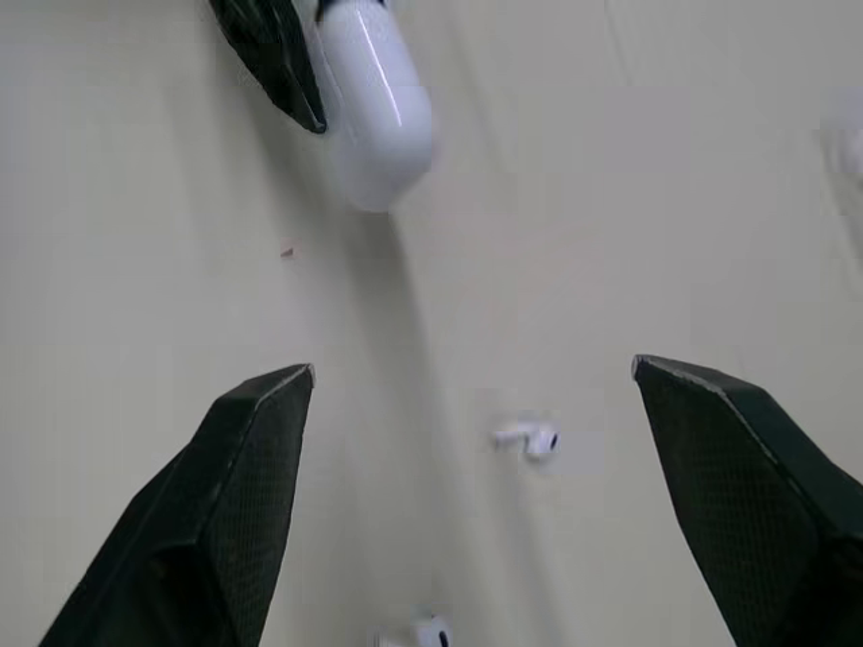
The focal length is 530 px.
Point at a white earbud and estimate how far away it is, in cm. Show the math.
Position in the image: (537, 432)
Opposite edges: (504, 426), (557, 447)
Size in the image = sqrt((557 - 504)**2 + (447 - 426)**2) = 57 px
Real size ~ 2.7 cm
Depth = focal length * real size / size in the image = 530 * 2.7 / 57 = 25.1 cm
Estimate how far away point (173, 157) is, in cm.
23.1
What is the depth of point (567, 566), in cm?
23.3
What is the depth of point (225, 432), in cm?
7.0
